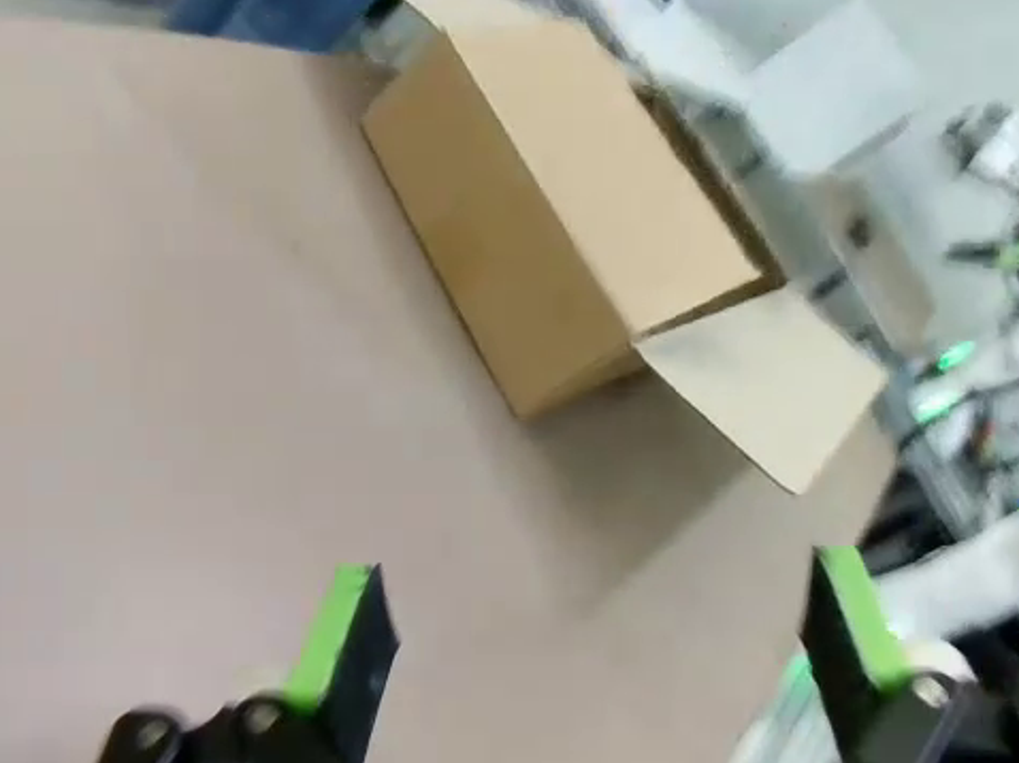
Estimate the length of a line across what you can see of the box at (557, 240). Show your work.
Actual size ≈ 18.7 cm
Edge pixels: (464, 320), (668, 146)
Size in pixels = sqrt((668 - 464)^2 + (320 - 146)^2) = 268 px
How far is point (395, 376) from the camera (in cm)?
44.4
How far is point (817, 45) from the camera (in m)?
2.139
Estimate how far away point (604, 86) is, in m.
0.530
